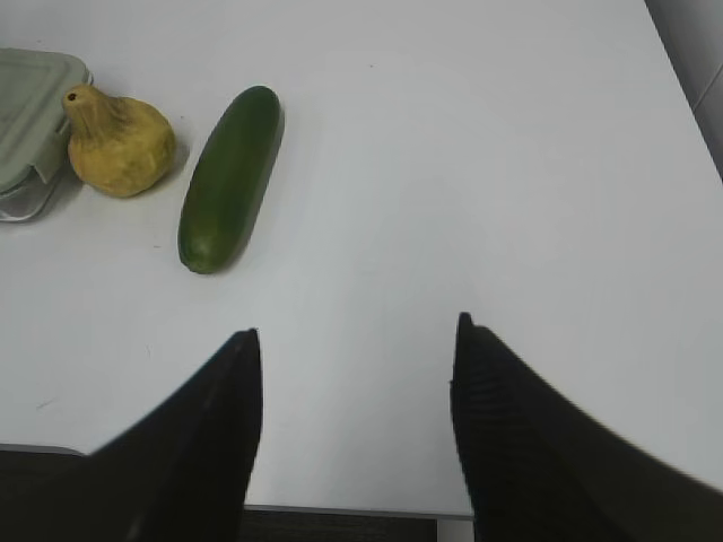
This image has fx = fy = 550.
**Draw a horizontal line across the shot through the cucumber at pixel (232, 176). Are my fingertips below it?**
Yes.

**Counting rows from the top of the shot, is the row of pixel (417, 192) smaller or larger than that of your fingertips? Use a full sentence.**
The row number is smaller for pixel (417, 192).

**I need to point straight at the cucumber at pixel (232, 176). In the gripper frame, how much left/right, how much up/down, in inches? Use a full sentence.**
The sideways and vertical offset from the gripper's axis to the cucumber at pixel (232, 176) is 3.4 inches to the left and 1.7 inches down.

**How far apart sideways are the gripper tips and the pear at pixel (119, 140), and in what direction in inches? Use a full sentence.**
The lateral offset of the pear at pixel (119, 140) from the gripper fingertips is 6.4 inches to the left.

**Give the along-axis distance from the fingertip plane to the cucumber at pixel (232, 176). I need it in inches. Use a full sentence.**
Ignoring sideways offset, the cucumber at pixel (232, 176) is ahead of the fingertips along the tool axis by 11.5 inches.

